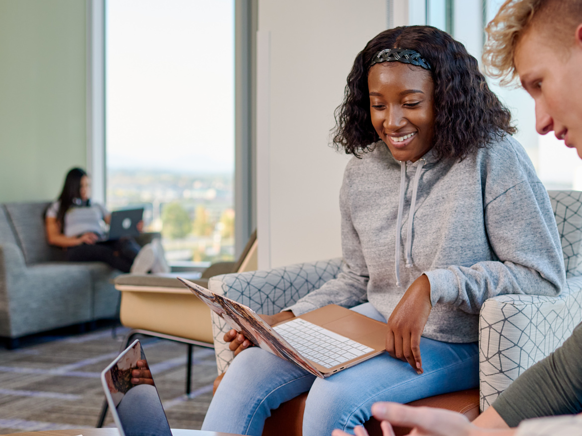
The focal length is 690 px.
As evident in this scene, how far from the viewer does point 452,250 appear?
4.91 ft

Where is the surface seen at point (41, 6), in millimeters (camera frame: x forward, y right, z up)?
(5694, -1966, 1677)

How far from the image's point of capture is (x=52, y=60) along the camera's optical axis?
5.79 m

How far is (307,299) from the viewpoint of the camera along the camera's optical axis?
5.71ft

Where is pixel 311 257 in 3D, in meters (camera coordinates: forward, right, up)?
(2.60, 0.08, -0.15)

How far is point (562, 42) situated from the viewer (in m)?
0.79

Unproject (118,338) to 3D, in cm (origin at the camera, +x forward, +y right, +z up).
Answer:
(474, -114, -80)

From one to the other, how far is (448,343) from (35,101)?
4.88 m

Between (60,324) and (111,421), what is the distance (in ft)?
6.43

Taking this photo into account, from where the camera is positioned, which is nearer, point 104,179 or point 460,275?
point 460,275

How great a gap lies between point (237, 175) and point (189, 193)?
0.50 m

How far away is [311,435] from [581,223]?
931mm

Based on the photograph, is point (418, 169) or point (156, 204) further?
point (156, 204)

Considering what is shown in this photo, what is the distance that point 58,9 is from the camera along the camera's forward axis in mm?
5840

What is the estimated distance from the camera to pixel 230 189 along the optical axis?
5.70 m

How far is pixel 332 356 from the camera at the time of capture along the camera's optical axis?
138cm

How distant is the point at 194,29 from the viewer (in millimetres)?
5726

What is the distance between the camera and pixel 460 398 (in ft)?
4.81

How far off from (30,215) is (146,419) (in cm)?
471

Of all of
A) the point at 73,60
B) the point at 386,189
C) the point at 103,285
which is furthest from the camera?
the point at 73,60

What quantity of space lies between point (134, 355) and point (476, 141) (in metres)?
0.89

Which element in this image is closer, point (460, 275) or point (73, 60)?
point (460, 275)

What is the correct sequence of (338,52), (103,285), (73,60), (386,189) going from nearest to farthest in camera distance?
(386,189) < (338,52) < (103,285) < (73,60)
